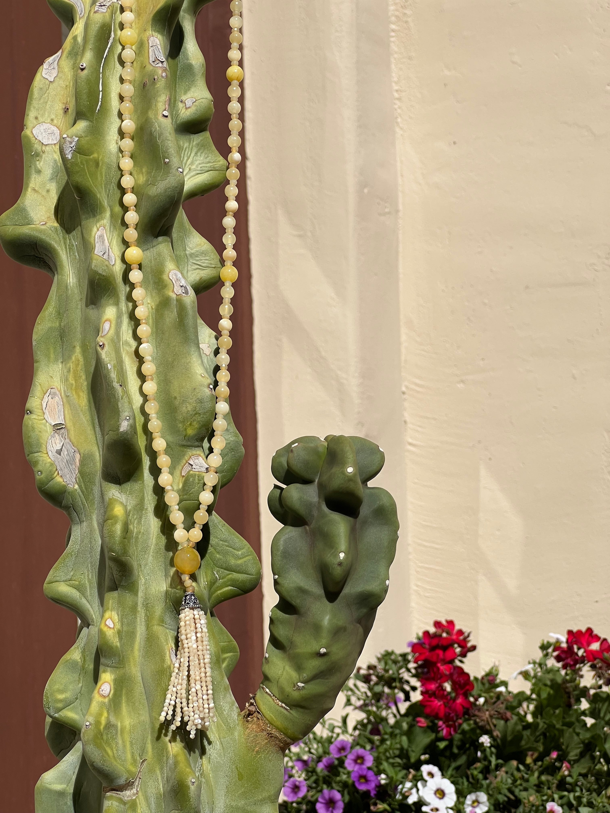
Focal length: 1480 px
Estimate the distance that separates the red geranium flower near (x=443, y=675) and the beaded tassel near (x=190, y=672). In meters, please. 0.494 meters.
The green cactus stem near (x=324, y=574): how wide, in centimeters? 6.3 centimeters.
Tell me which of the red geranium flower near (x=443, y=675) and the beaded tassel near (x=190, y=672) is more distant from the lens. The red geranium flower.
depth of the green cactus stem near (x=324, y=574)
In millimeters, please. 766 millimeters.
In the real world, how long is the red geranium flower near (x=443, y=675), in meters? 0.096 meters.
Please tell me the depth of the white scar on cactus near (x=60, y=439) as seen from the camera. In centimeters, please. 79.0 centimeters.
